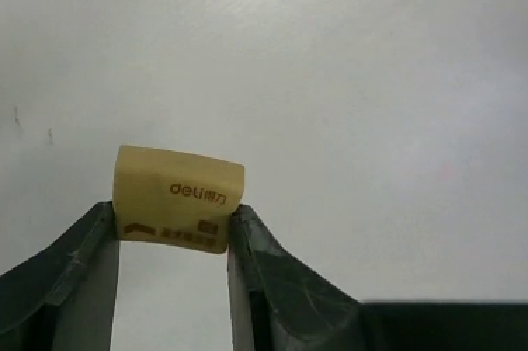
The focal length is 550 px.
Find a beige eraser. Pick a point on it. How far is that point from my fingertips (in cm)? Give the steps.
Where the fingertips would meet: at (171, 216), depth ≈ 14.9 cm
Beige eraser: at (179, 198), depth ≈ 13.6 cm
Forward = object depth − fingertip depth = 13.6 − 14.9 = -1.3 cm
Right of the fingertips ≈ 0.2 cm
Down from the fingertips ≈ -0.6 cm
Total distance = √(forward² + right² + down²) = √((-1.3)² + 0.2² + (-0.6)²) = 1.4 cm
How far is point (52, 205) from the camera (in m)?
0.25
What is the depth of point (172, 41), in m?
0.23
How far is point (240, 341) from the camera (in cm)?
11.4
